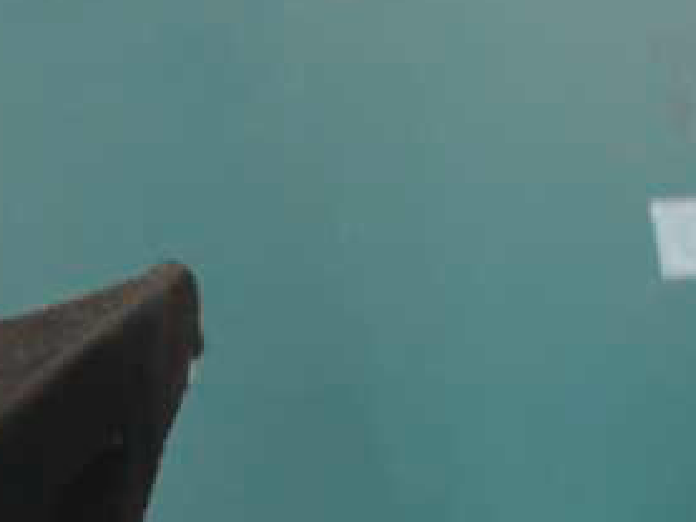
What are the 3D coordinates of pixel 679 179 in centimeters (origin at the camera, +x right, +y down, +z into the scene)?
(6.8, -1.7, 33.0)

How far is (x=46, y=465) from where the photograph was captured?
4.52 inches

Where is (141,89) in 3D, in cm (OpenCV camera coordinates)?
(-4.2, -3.5, 33.5)

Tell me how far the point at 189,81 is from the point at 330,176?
0.037m

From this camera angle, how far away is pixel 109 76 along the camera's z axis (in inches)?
13.22

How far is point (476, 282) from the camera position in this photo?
314mm

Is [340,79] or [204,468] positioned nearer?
[204,468]

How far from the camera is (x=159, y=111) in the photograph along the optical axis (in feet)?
1.088

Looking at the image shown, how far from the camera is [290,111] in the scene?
334 millimetres

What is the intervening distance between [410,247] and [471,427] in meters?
0.040

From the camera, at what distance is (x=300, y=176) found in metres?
0.325

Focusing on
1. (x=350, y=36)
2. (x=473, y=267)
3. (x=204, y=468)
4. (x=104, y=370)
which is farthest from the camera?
(x=350, y=36)

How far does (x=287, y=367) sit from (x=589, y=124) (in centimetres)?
8.6

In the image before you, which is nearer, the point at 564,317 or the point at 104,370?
the point at 104,370

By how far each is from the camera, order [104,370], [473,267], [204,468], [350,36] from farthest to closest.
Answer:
1. [350,36]
2. [473,267]
3. [204,468]
4. [104,370]

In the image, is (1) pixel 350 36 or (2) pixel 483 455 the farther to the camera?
(1) pixel 350 36

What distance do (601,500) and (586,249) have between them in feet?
0.177

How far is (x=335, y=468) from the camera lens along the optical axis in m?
0.290

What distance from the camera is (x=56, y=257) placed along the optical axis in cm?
31.1

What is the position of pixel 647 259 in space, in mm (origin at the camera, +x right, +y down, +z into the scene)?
(59, 0, 319)

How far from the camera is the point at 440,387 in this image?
11.84 inches

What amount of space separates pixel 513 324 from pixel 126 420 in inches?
7.13

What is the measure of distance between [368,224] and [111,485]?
0.188 metres
